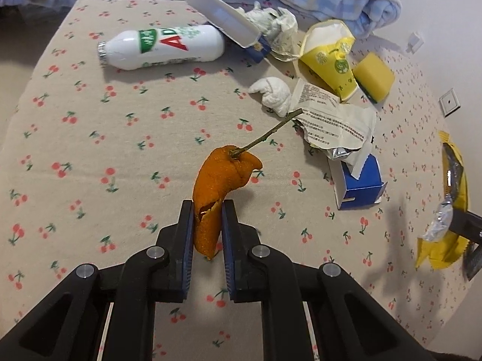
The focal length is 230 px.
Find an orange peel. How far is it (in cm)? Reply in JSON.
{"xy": [222, 180], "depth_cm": 11.1}
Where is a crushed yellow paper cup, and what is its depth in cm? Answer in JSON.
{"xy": [330, 60], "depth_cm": 21.0}
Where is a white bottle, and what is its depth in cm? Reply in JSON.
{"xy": [163, 47], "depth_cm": 18.6}
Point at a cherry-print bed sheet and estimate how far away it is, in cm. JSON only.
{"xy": [103, 120], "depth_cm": 17.7}
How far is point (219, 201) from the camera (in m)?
0.10
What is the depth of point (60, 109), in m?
0.17
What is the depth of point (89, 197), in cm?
15.0
